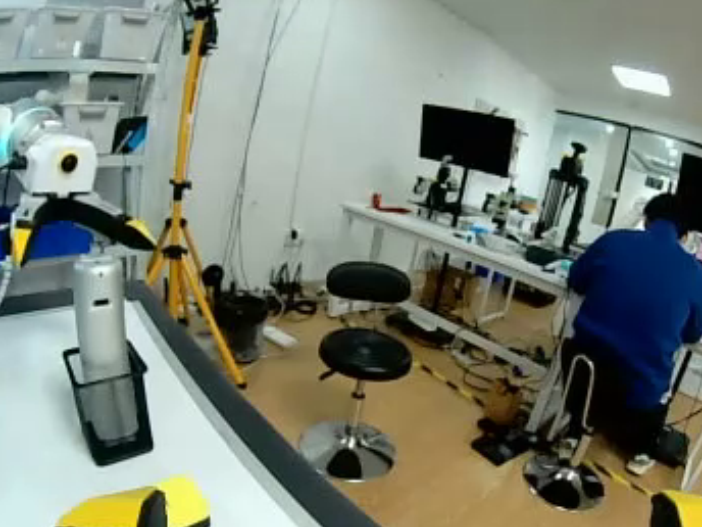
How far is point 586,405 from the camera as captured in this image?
1241 mm

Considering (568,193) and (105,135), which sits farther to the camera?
(568,193)

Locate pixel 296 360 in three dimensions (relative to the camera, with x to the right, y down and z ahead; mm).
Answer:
(-296, 512, 2259)

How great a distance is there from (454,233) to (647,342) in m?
1.276

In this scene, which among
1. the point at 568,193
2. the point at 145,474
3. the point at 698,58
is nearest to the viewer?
the point at 145,474

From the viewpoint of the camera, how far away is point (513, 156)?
230.3cm

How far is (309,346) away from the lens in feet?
8.015

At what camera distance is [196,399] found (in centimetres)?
49.2

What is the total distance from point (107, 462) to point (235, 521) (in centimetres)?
15.1

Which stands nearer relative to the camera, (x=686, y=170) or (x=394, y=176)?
(x=686, y=170)

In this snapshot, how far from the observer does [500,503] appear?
134.0cm

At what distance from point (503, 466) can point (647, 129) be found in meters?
5.151

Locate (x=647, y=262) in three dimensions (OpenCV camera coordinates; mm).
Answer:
(943, -27, 1145)

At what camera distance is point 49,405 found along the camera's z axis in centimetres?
41.1

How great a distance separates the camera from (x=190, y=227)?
2.629 meters

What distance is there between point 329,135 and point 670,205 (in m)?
2.439

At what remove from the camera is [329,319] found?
2852mm
